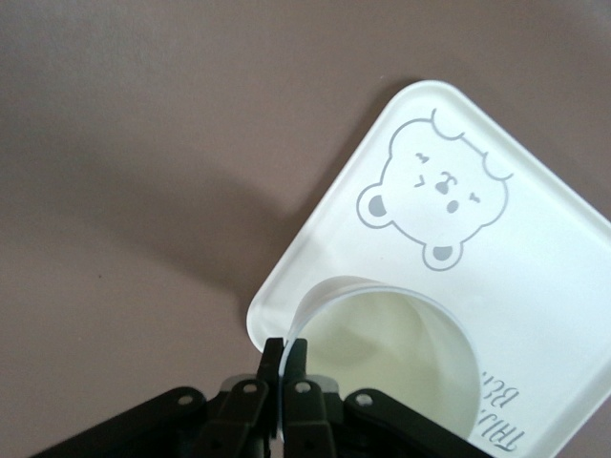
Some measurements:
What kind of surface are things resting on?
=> A plain brownish-grey surface
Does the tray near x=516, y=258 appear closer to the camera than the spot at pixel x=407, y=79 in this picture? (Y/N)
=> N
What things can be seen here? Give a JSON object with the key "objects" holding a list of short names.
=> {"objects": ["white tray", "cup", "black gripper"]}
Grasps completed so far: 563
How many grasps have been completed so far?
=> So far, 563 grasps have been completed.
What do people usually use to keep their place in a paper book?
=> A bookmark
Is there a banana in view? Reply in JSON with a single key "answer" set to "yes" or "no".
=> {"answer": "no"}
